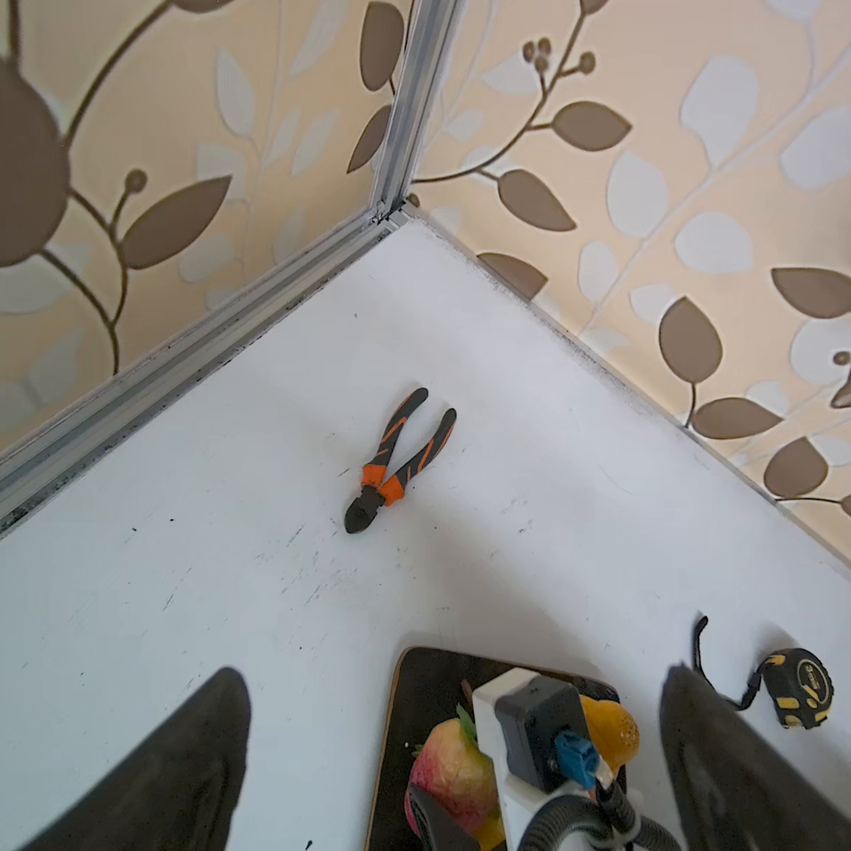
Tool tip moves 2 inches along its heading. Still short of the yellow fruit located at (613,728) afterwards?
yep

how far is the yellow fruit located at (613,728) off the gripper centerline, left or right? Tell me briefly.
4.3 inches to the right.

up or down, tool frame, gripper line to the yellow fruit located at (613,728), how far
Tell me briefly.
That's 9.4 inches down, gripper frame.

